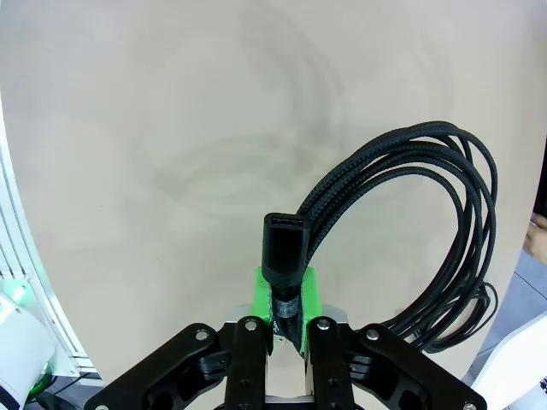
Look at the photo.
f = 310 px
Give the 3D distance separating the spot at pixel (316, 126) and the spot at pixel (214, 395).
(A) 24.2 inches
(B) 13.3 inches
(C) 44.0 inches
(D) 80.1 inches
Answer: B
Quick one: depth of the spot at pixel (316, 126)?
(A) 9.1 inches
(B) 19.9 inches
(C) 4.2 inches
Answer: A
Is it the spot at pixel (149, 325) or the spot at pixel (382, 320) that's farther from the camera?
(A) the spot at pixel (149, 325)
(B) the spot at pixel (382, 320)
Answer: B
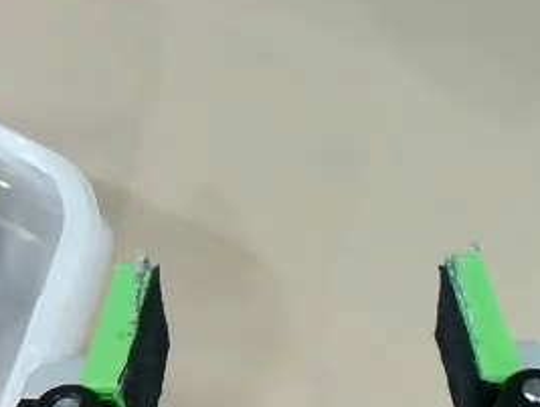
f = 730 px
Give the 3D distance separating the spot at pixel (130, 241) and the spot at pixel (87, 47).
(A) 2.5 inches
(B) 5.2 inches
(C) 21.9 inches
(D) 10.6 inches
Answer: B
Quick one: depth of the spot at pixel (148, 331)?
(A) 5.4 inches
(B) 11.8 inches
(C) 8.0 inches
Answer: A
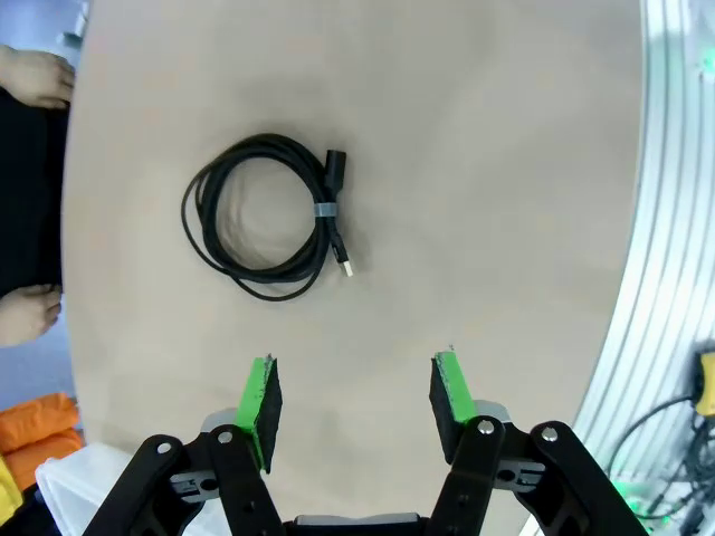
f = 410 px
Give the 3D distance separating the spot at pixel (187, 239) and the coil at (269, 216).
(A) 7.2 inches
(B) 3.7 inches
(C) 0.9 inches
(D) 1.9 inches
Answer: B
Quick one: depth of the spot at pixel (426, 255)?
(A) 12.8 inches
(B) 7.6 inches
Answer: A
